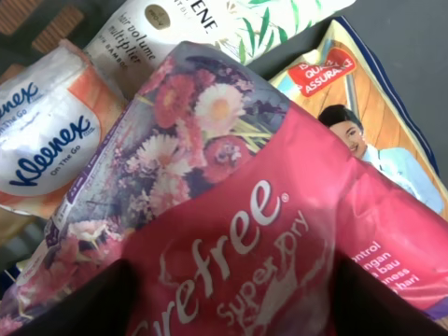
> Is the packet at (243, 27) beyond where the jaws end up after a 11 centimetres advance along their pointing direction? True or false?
false
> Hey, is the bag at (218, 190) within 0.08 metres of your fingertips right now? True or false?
true
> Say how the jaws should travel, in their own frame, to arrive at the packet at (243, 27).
right by 0.8 centimetres / up by 7.0 centimetres / forward by 7.2 centimetres
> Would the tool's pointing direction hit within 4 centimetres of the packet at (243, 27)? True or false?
false
